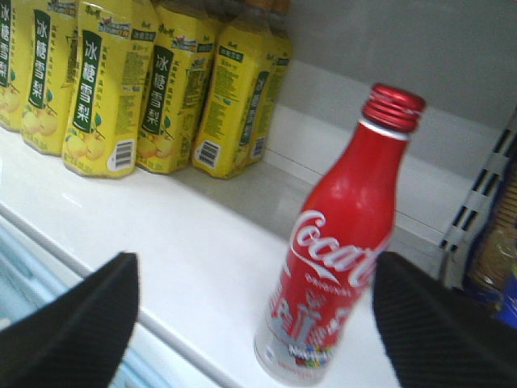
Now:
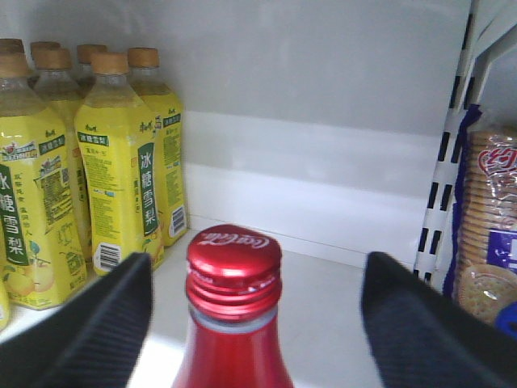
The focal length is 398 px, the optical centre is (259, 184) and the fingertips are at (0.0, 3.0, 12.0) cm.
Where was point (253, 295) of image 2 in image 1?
[407, 116]
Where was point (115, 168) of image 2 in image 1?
[240, 82]
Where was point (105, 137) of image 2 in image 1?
[241, 54]
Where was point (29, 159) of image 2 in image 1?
[189, 52]
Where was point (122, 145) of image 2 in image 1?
[251, 64]
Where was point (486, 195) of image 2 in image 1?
out of view
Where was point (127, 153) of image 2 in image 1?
[252, 72]
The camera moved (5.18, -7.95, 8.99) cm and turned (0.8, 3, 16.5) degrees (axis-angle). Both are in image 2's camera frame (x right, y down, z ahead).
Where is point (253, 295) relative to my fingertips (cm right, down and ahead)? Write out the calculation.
Same point in image 1: (407, 116)
Lens distortion: small
Corrected for the turn = (407, 116) rotated by (-0.8, -3, -16.5) degrees = (360, 87)
Shift in y = 87 − 295 = -208 px
Pixels from centre = 87 − 184 = -97 px
Depth = (focal length × move down − pixels from centre × move ahead) / shift = (398 × (-7.95) − (-97) × 8.99) / (-208) = (-3164.1 − (-872.03)) / (-208) = -2292.07 / (-208) = 11.0 cm
Right of the camera = (x − centre x) × depth / focal length = (253 − 259) × 11.0 / 398 = -0.2 cm
Down from the camera = (y − centre y) × depth / focal length = (295 − 184) × 11.0 / 398 = 3.1 cm
Offset = (right, down, depth) − fingertips = (-0.2, 3.1, 11.0) − (0.0, 3.0, 12.0) = (-0.2, 0.1, -1.0) cm
If I closed now, would that point be between the fingertips? yes
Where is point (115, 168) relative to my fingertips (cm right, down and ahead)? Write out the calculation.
Same point in image 1: (240, 82)
Lens distortion: small
Corrected for the turn = (240, 82) rotated by (-0.8, -3, -16.5) degrees = (192, 100)
Shift in x = 192 − 115 = 77 px
Pixels from centre = 192 − 259 = -67 px
Depth = (focal length × move right − pixels from centre × move ahead) / shift = (398 × 5.18 − (-67) × 8.99) / 77 = (2061.64 − (-602.33)) / 77 = 2663.97 / 77 = 34.6 cm
Right of the camera = (x − centre x) × depth / focal length = (115 − 259) × 34.6 / 398 = -12.5 cm
Down from the camera = (y − centre y) × depth / focal length = (168 − 184) × 34.6 / 398 = -1.4 cm
Offset = (right, down, depth) − fingertips = (-12.5, -1.4, 34.6) − (0.0, 3.0, 12.0) = (-12.5, -4.4, 22.6) cm
If I closed now, would that point be between the fingertips? no
